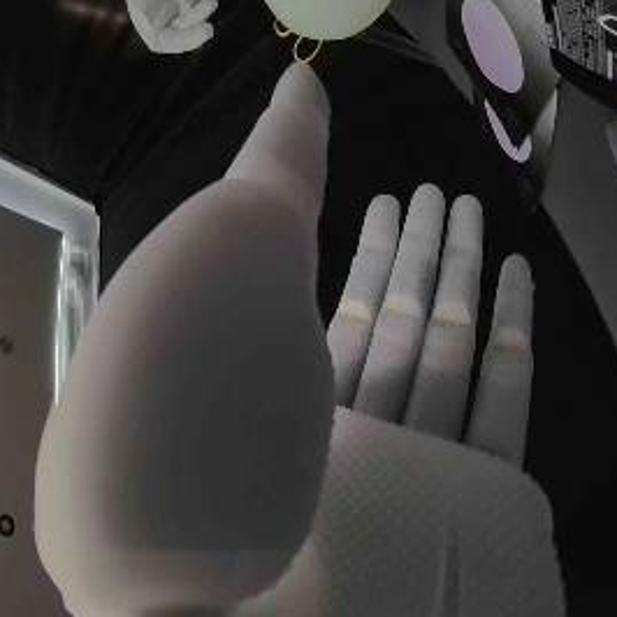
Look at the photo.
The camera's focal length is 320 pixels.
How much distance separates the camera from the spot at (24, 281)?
105.6 centimeters.
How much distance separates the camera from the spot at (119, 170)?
137.2 centimeters.
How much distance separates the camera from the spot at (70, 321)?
120.3 centimeters.
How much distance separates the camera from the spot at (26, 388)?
96.8 centimeters.
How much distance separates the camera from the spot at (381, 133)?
76.3 centimeters.
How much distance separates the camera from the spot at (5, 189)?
102.4 centimeters.
